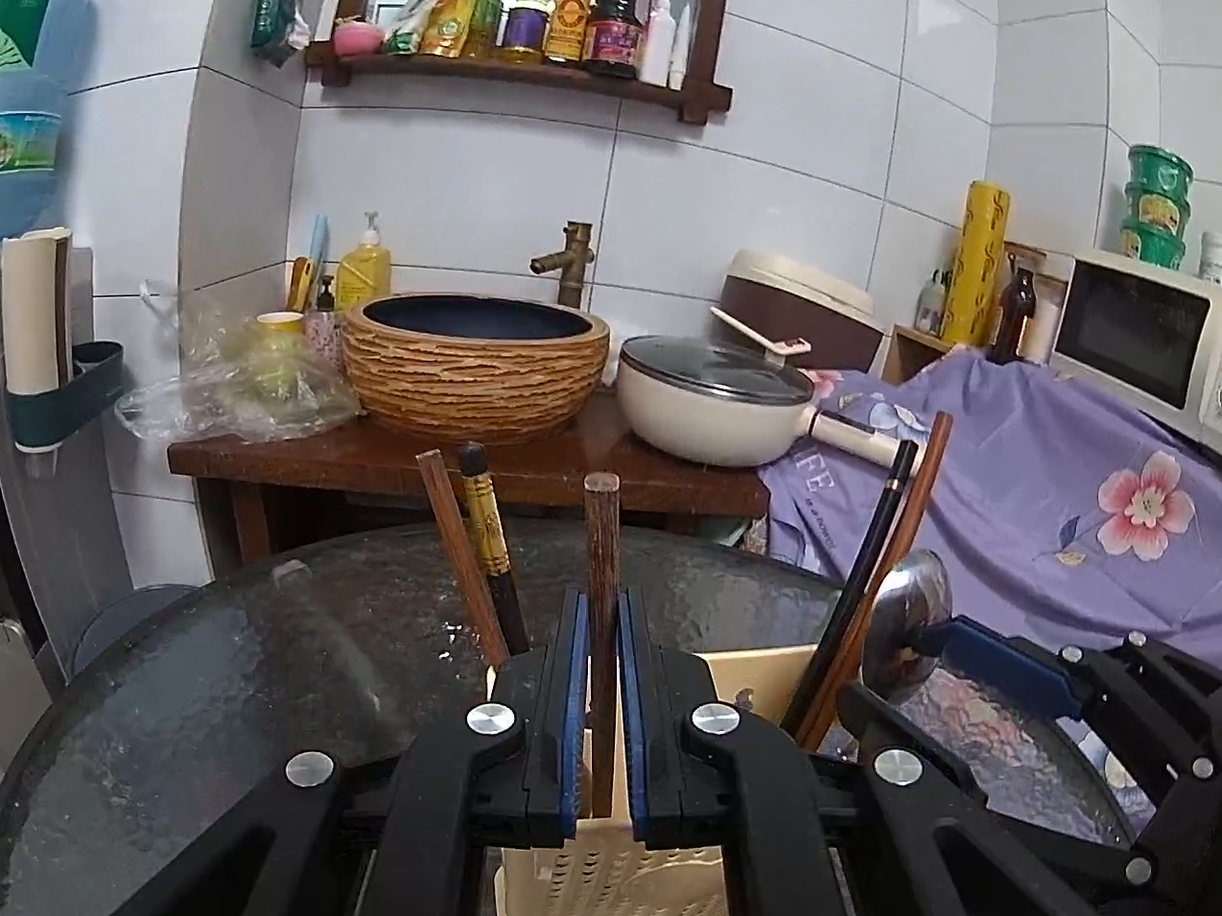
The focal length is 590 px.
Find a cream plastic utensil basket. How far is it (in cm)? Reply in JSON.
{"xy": [599, 897], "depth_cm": 16.2}
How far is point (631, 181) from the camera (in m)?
1.012
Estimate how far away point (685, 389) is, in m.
0.722
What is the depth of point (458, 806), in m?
0.062
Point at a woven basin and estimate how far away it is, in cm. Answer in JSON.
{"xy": [434, 364], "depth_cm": 65.9}
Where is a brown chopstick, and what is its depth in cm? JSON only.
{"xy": [434, 472], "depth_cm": 17.0}
